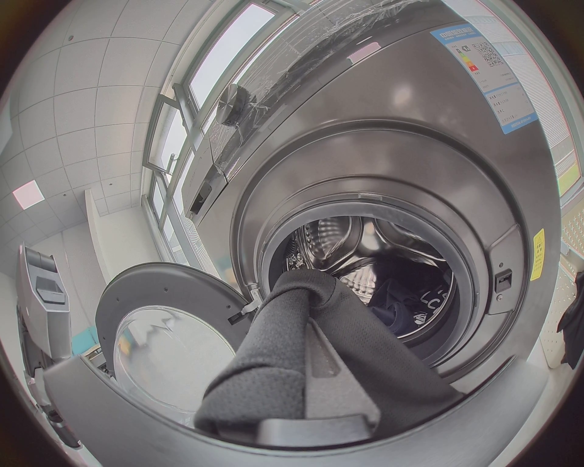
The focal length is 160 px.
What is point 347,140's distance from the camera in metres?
0.130

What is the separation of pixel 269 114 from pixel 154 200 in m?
4.366

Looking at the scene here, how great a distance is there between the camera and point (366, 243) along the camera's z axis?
0.426 meters

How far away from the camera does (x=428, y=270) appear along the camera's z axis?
0.348 metres

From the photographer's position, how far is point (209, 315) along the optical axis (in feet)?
0.854

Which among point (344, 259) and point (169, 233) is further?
point (169, 233)

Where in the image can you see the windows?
[227,55]

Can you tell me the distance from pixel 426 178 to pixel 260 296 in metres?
0.319

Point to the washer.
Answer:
[401,98]

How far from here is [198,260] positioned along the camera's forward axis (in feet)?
7.489

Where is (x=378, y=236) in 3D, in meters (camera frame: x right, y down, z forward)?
(0.234, 0.008, 0.399)

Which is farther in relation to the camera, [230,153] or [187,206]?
[187,206]

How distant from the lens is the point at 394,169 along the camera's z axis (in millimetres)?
120

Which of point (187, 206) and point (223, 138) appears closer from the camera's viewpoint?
point (223, 138)

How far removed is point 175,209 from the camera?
2300 mm

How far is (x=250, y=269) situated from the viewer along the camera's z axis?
0.952ft

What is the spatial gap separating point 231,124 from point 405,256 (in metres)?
0.491

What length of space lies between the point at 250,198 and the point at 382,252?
1.259 feet

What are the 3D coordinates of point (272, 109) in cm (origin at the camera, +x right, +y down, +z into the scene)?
(-2.2, -13.7, 14.7)
